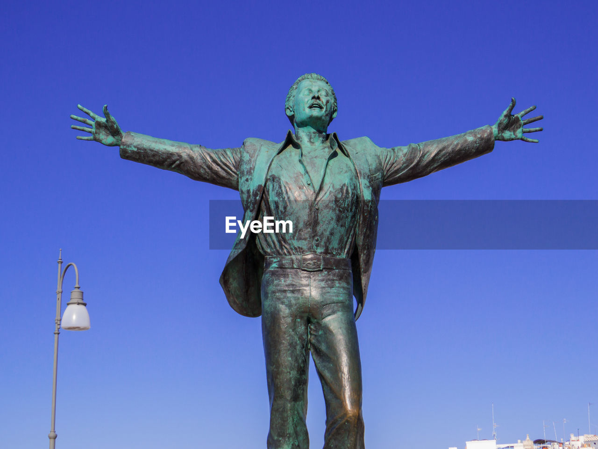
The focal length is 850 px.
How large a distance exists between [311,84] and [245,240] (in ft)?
6.09

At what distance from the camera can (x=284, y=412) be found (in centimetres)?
818

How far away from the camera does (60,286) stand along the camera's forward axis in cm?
1623

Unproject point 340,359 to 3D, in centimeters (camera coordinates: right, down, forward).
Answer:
(40, 128, 809)

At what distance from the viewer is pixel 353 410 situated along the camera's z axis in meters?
7.95

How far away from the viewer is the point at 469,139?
9133 mm

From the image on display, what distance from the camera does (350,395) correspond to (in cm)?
798

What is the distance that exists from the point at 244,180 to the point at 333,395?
239 cm

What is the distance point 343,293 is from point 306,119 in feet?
6.27

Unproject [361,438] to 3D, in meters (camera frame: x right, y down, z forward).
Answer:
(0.59, 2.02, 8.03)

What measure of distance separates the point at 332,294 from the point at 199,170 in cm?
198

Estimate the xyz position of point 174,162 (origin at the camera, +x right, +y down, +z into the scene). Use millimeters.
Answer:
(-1310, -649, 9016)

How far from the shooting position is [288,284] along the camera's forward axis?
836 cm

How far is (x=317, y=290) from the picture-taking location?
8312 millimetres

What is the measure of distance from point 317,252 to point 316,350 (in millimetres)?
956

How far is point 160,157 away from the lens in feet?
29.6

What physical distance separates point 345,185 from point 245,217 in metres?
1.08

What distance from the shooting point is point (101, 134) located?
914cm
